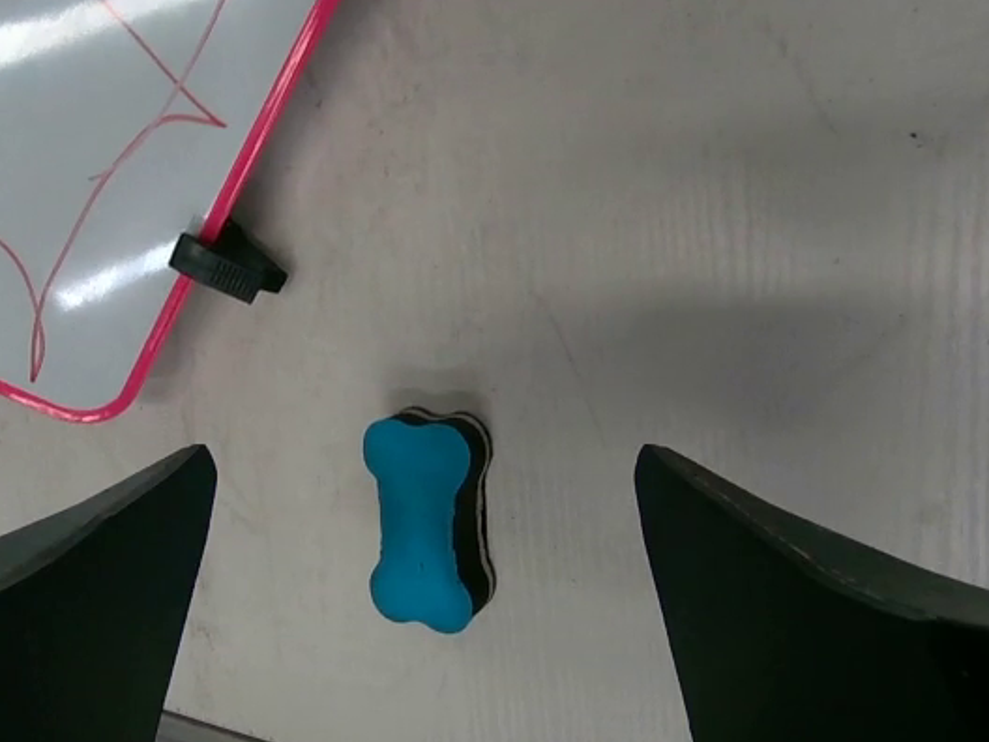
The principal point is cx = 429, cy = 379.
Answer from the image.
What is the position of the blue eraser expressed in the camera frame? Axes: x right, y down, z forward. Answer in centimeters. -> (-0.2, 2.5, 23.4)
